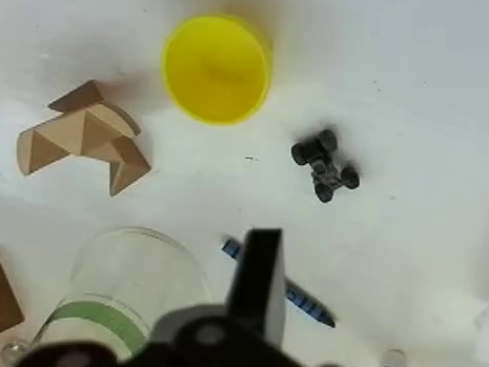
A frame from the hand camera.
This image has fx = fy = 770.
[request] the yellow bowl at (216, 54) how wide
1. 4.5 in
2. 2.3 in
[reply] 2
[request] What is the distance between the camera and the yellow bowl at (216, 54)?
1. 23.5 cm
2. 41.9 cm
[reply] 2
